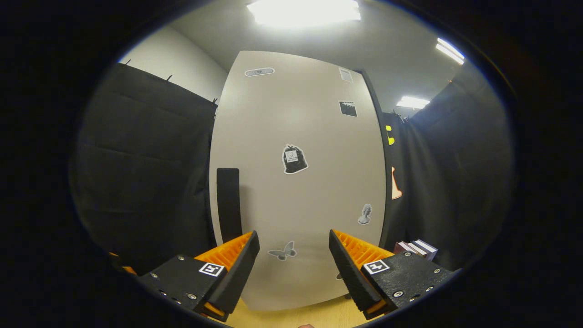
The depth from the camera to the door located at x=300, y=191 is 238 mm.
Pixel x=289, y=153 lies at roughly 242 mm from the camera.
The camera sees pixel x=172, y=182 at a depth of 641 mm.
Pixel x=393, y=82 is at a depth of 1666 mm.
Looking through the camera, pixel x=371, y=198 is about 264 mm away.
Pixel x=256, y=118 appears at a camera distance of 238 mm.
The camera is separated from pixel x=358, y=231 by 249 mm.
